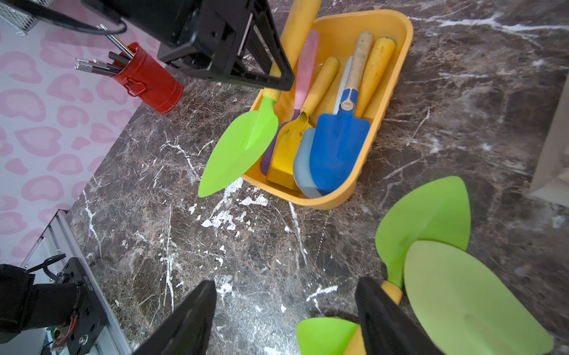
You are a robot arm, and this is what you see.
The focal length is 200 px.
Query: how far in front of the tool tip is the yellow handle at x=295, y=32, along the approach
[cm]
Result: 15.5
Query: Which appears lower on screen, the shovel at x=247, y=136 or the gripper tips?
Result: the gripper tips
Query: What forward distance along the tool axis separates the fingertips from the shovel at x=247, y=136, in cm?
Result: 14.3
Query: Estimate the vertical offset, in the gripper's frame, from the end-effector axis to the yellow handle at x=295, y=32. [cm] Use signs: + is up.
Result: +11.7
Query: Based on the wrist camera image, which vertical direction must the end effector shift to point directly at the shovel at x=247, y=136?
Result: up
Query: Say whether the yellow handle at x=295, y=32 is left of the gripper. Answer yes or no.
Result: no
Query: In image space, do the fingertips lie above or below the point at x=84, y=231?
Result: below
